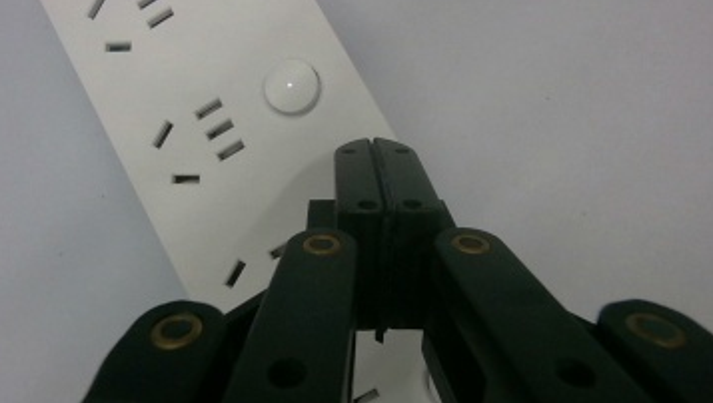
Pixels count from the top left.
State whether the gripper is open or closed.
It is closed.
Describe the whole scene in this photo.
A black two-fingered gripper with brass-coloured rings at its joints reaches over a white power strip. The strip lies diagonally and has groups of dark slots and a round white button. The background around it is plain and pale.
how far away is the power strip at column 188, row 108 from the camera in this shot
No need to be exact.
5 inches
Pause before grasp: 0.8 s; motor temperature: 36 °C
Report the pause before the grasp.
The pause before the grasp is 0.8 s.
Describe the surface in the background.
It is a plain, smooth, pale grey-white surface.
